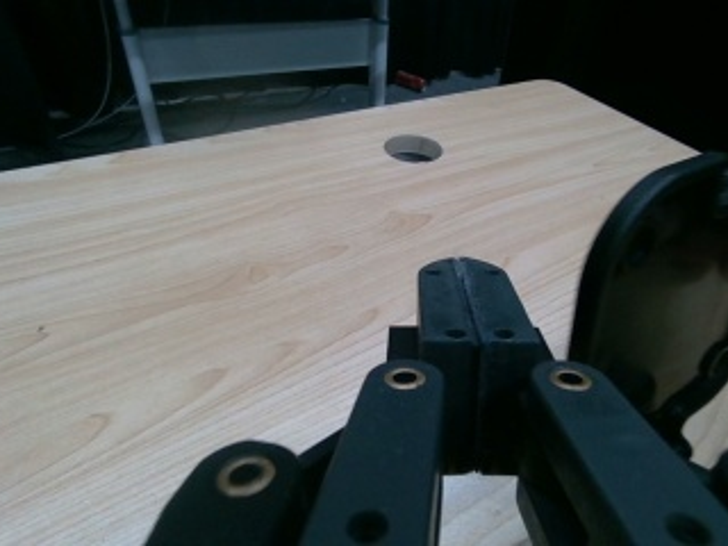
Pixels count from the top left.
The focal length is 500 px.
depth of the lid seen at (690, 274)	9.6 cm
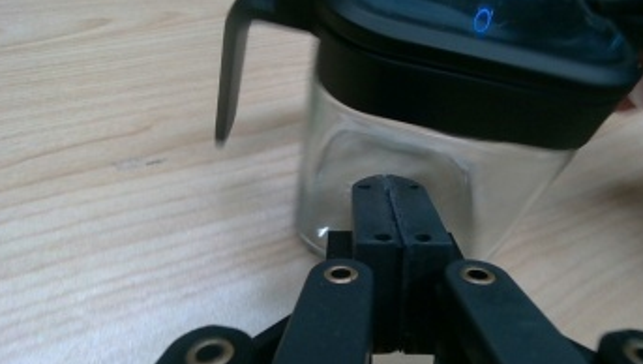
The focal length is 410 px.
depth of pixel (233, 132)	18.3 cm
